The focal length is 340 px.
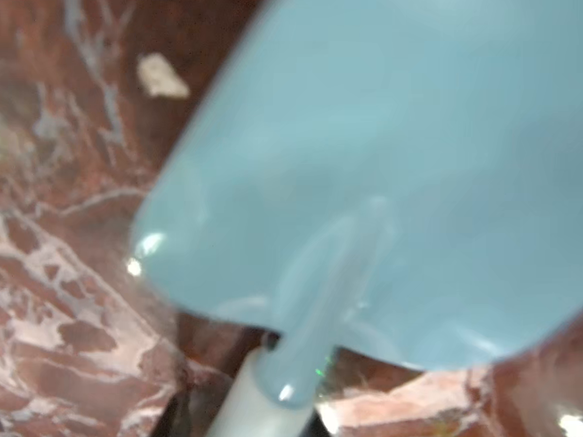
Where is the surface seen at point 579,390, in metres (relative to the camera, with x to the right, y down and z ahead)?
(0.071, 0.040, 0.097)

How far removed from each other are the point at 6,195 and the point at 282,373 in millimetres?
67

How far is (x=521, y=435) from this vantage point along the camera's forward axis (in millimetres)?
110

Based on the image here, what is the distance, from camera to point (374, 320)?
78 mm

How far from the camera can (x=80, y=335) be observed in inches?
3.17

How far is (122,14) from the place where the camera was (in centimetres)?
4.4

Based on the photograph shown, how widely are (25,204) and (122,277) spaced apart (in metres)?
0.024

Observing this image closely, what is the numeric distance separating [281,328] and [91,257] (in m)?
0.044

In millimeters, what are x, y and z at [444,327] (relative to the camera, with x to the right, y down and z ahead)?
(33, 22, 81)

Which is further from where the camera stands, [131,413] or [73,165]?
[131,413]

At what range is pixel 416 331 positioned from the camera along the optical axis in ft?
0.267

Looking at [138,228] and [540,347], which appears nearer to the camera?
[138,228]

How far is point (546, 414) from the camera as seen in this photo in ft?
0.339

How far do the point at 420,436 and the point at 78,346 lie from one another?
10.2 centimetres

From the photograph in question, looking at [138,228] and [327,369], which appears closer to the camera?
[138,228]

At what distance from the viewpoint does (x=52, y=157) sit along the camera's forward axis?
0.179ft

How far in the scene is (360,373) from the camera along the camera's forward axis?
9.2cm

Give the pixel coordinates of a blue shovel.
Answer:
(444,147)
